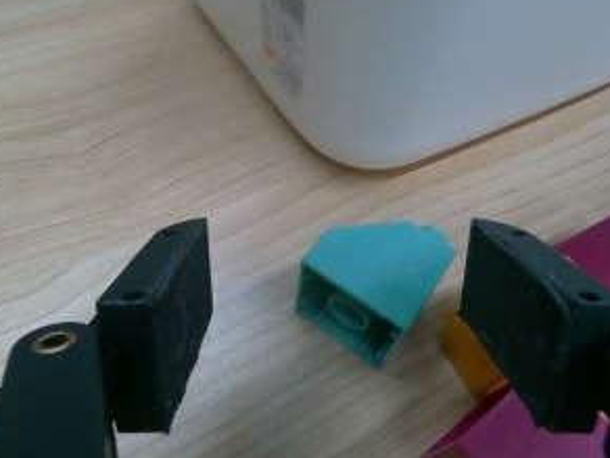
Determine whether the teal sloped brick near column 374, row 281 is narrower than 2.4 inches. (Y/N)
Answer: Y
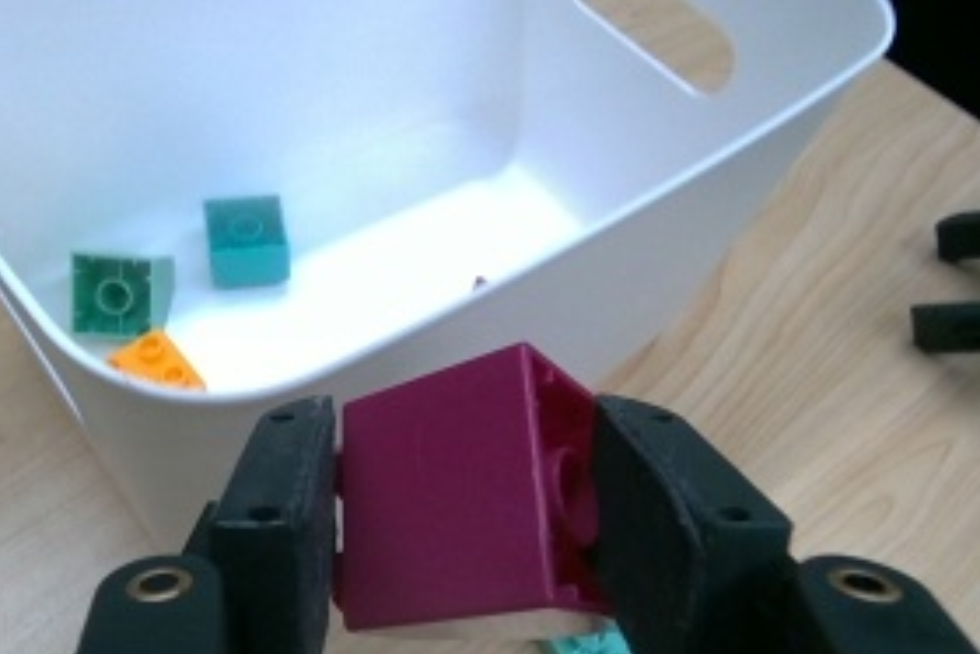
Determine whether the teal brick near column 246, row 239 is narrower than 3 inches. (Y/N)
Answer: Y
